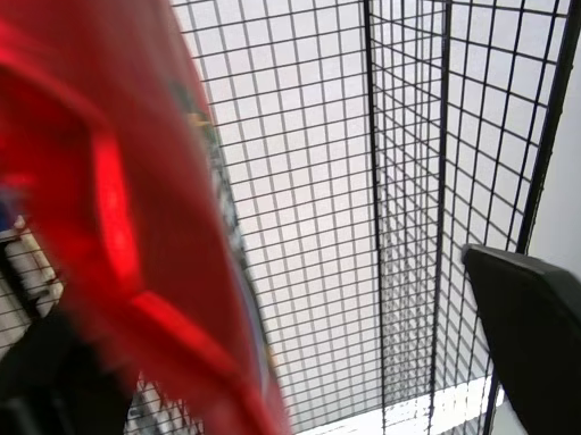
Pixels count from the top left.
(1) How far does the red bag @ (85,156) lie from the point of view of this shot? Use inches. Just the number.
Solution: 2.5
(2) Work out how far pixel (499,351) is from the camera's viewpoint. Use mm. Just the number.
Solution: 91
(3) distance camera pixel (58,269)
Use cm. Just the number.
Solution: 6.6
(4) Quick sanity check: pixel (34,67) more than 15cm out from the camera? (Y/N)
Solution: N
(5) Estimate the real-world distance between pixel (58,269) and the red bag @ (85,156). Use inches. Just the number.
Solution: 0.7
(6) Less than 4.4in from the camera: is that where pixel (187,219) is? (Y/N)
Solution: Y
